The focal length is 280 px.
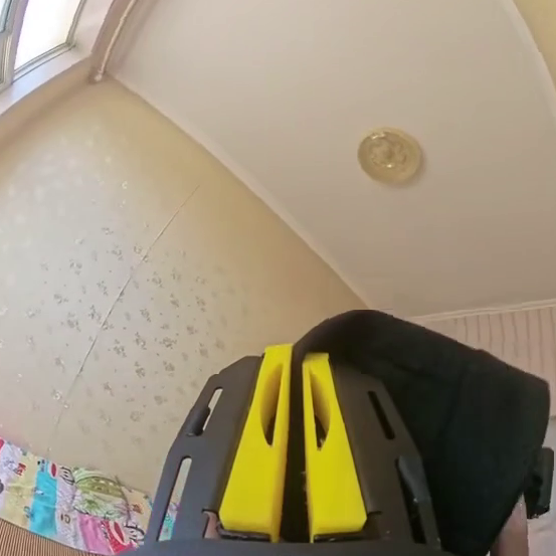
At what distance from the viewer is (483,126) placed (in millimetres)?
1583

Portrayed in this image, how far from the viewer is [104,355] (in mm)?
1682

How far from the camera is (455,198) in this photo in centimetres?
210.1

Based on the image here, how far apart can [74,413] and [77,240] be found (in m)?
1.168

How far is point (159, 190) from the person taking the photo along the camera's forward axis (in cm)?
228.8

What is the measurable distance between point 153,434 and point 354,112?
2.787 meters

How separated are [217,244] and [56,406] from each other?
1.794 metres

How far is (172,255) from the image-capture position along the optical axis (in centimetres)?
223.2

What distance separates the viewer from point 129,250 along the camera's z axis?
2009 millimetres

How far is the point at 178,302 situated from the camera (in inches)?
85.36

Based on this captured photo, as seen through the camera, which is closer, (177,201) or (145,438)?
(145,438)

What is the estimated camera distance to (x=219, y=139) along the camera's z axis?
2596 mm

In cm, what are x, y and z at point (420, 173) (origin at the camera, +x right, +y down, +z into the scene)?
(112.2, -90.8, 210.2)

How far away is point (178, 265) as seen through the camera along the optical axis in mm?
2245

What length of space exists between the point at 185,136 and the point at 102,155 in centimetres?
84.4

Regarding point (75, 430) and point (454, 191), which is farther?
point (454, 191)

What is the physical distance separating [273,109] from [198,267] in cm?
144.7

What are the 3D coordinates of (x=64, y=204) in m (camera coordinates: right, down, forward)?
(-1.533, -0.623, 1.751)

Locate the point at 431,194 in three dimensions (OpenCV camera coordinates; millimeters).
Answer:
(1270, -772, 2189)

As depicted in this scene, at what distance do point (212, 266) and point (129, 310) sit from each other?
0.805 m
